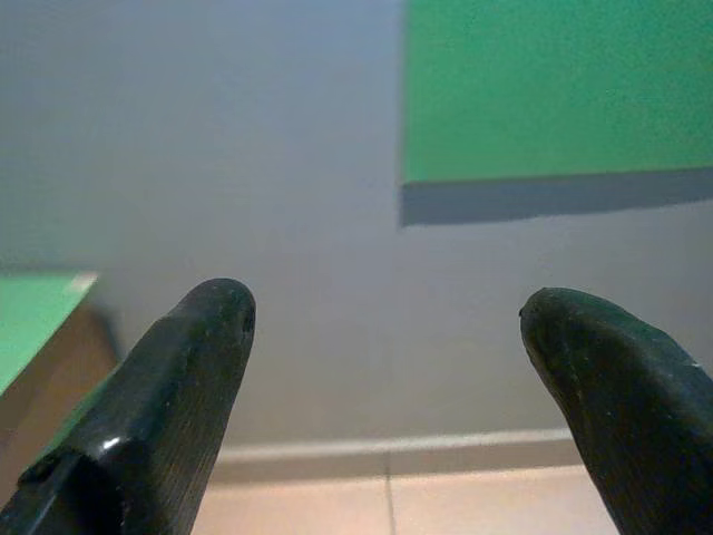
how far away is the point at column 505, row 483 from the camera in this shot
Approximately 84.7 centimeters
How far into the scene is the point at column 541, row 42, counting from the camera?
Approximately 42.4 centimeters
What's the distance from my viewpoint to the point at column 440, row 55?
Approximately 42.5 centimeters
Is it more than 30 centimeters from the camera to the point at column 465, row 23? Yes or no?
Yes
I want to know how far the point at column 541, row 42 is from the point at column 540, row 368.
Approximately 42.4 centimeters
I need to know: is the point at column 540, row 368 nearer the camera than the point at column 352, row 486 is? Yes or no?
Yes
